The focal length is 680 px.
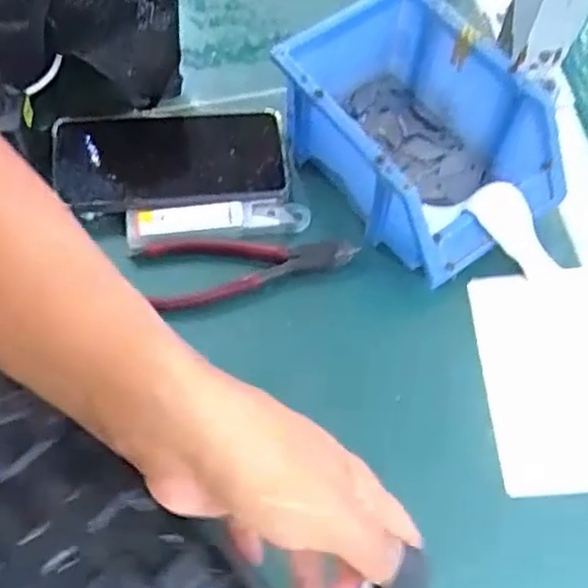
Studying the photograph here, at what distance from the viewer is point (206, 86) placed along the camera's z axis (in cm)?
57.1

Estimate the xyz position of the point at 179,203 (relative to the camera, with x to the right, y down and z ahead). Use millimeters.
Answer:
(-82, -61, 494)

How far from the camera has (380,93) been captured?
579 mm

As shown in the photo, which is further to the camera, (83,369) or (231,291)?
(231,291)

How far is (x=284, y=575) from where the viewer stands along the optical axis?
1.041ft

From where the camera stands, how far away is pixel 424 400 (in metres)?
0.432

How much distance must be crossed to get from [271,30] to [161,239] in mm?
229

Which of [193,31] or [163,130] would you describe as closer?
[163,130]

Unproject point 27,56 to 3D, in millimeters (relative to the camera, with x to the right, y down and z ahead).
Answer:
(-186, -162, 495)

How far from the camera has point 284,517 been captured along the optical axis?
22.3cm

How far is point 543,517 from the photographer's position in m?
0.408

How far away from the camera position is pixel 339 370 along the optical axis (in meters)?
0.444

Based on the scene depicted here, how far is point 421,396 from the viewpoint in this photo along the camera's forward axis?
0.434 metres

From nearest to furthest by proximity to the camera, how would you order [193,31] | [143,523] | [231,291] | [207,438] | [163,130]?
[207,438] < [143,523] < [231,291] < [163,130] < [193,31]

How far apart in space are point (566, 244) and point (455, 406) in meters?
0.150

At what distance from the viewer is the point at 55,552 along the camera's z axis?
0.303m

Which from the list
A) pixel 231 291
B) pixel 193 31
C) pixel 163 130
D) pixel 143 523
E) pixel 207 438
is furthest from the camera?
pixel 193 31

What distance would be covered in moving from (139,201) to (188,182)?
3.9 centimetres

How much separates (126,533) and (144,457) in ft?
0.309

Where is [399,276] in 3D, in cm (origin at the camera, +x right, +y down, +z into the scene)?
(7.2, -1.0, 48.4)

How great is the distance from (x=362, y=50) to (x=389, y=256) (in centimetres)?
16.3

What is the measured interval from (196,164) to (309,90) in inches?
3.93

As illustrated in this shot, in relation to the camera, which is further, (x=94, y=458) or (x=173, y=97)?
(x=173, y=97)
